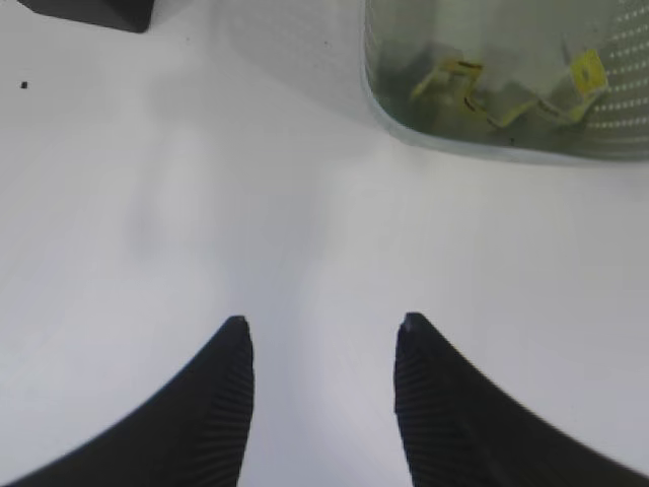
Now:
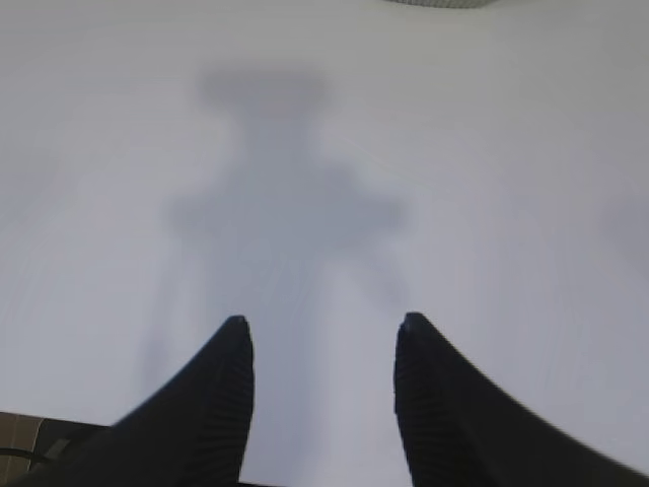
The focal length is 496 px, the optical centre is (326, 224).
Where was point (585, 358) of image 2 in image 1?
out of view
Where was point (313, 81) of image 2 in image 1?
[318, 241]
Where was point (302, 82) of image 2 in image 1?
[304, 242]
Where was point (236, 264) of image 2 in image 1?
hidden
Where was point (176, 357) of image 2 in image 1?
out of view
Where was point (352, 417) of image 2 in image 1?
out of view
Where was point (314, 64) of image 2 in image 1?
[319, 218]
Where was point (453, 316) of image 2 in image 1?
out of view
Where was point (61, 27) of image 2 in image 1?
out of view
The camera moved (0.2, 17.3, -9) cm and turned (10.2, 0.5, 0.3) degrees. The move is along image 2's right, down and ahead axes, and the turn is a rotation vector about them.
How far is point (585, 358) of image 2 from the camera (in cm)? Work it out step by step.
Match in image 1: out of view, so can't triangulate
Depth ≈ 34.4 cm
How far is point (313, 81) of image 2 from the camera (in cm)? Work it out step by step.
Match in image 1: (318, 241)
Lens distortion: small
Corrected for the turn = (318, 241) rotated by (-10.2, -0.5, -0.3) degrees = (314, 331)
Parallax in y = 331 − 81 = 250 px
Pixels from centre = 331 − 224 = 107 px
Depth = (focal length × move down − pixels from centre × move ahead) / parallax = (496 × 17.3 − 107 × (-9)) / 250 = (8580.8 − (-963)) / 250 = 9543.8 / 250 = 38.2 cm
